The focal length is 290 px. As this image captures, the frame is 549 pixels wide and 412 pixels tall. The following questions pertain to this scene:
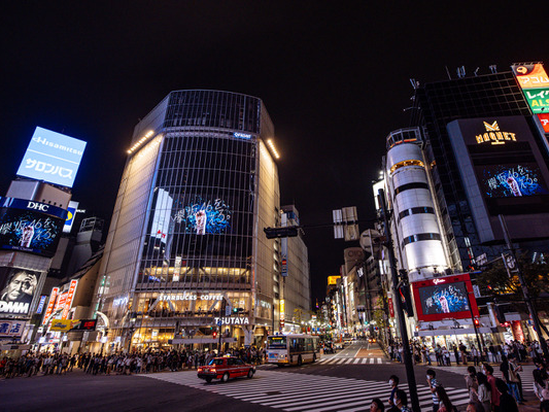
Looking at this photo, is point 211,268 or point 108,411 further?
point 211,268

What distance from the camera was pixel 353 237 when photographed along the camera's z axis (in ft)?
35.0

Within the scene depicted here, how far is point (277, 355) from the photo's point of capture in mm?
29998

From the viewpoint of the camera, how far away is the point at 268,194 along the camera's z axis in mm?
72981

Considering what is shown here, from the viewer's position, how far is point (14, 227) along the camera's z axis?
49.9 meters

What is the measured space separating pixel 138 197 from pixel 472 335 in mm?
65554

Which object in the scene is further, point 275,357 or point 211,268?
point 211,268

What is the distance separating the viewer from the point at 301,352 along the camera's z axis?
1260 inches

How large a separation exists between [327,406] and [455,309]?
118ft

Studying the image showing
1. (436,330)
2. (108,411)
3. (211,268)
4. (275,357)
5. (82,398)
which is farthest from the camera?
(211,268)

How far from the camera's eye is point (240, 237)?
58794 millimetres

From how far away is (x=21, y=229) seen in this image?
165 ft

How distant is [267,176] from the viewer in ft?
244

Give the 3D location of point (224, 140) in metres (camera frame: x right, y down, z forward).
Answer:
(-11.98, -15.42, 67.42)

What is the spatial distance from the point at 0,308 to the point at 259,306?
4227cm

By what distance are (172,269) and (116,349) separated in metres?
14.9

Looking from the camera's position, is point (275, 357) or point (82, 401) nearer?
point (82, 401)

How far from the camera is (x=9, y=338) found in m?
44.0

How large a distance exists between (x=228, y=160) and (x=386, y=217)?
57.3m

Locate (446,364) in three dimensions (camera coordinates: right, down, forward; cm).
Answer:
(1700, 1565, 2874)

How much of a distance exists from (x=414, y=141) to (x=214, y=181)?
42717mm

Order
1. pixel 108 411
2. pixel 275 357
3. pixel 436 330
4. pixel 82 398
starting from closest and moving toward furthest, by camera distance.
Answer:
pixel 108 411 < pixel 82 398 < pixel 275 357 < pixel 436 330

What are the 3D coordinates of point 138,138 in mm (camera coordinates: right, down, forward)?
(-36206, -17938, 75625)
